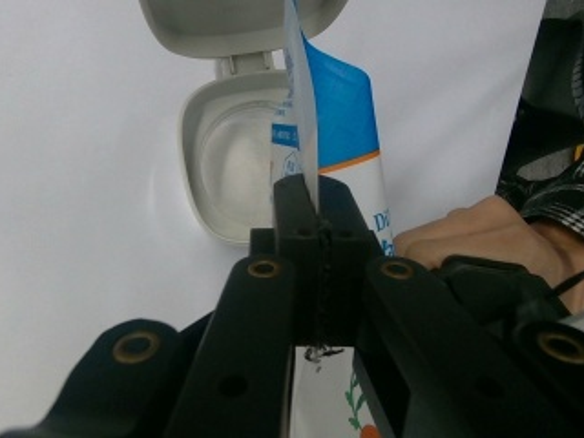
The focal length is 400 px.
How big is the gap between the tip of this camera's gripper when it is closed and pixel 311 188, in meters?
0.011

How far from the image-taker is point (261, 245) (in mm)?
98

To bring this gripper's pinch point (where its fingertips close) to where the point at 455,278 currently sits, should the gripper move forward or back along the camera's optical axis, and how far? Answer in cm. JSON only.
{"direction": "forward", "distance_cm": 4.3}

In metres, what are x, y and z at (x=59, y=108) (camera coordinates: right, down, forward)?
(-0.153, -0.073, 0.255)

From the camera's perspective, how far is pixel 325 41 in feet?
0.960

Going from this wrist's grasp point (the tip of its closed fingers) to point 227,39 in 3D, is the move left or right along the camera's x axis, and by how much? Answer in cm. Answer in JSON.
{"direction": "left", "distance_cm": 3.4}

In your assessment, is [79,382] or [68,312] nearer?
[79,382]

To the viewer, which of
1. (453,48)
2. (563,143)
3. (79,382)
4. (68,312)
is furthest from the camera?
(563,143)

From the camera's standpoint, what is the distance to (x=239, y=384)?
54mm

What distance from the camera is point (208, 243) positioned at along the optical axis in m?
0.265

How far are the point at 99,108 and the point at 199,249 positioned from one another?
11.5 centimetres

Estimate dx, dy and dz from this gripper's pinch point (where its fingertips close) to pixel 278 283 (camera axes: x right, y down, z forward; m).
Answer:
(-0.009, 0.010, -0.037)

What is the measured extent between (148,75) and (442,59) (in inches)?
8.61

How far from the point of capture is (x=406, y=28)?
11.94 inches

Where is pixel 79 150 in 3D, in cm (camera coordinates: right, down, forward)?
(-14.0, -4.5, 25.5)

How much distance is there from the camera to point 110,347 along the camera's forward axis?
0.195 feet

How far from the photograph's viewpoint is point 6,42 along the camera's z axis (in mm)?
252

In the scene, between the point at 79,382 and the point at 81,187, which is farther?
the point at 81,187

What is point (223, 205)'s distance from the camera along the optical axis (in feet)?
0.631

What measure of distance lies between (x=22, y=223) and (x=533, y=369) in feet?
0.921

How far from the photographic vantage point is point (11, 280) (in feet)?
0.798

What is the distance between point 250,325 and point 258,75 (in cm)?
13.4

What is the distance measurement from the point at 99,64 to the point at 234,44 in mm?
146

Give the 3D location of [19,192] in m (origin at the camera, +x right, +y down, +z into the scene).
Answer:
(-0.175, -0.017, 0.247)

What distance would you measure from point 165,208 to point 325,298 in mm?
198

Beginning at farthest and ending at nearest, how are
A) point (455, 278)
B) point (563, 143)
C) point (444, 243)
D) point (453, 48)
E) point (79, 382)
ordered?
point (563, 143), point (453, 48), point (444, 243), point (455, 278), point (79, 382)
